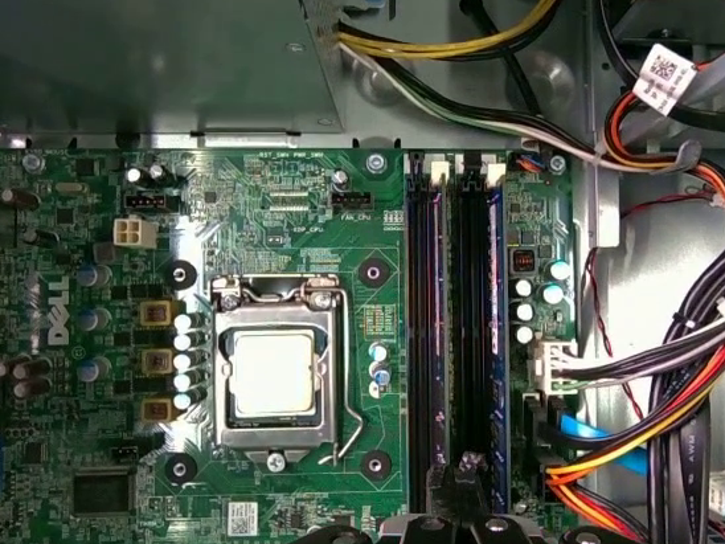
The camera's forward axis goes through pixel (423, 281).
What is the position of the processor socket expressed in the camera frame? Axes: x right, y down, z forward. Answer in centimetres. (-5.8, 3.6, 19.9)
